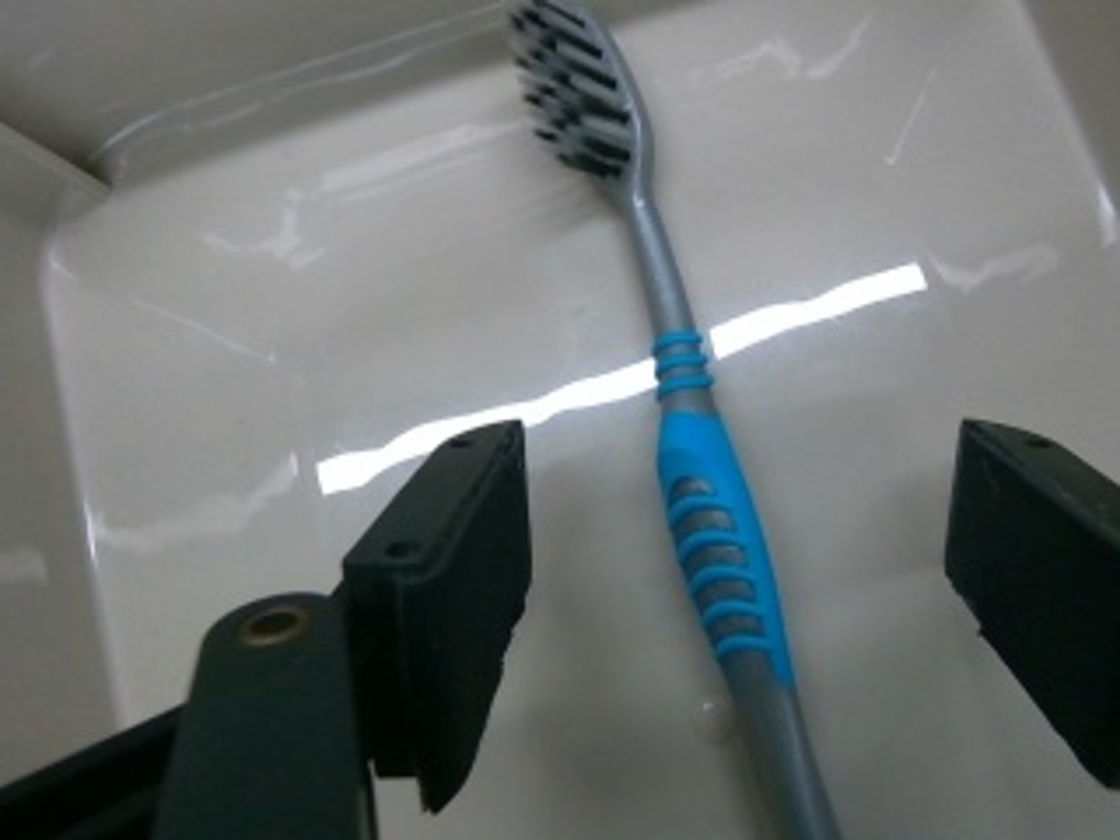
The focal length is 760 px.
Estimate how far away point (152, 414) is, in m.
0.124
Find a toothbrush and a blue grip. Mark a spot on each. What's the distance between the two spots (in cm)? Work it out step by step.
Toothbrush: pixel (582, 99), depth: about 12.2 cm
Blue grip: pixel (701, 481), depth: about 10.2 cm
Gap across the image: about 6.2 cm
Depth gap = 12.2 - 10.2 = 2.0 cm
Total distance = sqrt(gap across the image^2 + depth gap^2) = sqrt(6.2^2 + 2.0^2) = 6.5 cm
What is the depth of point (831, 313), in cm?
12.3
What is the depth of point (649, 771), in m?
0.112
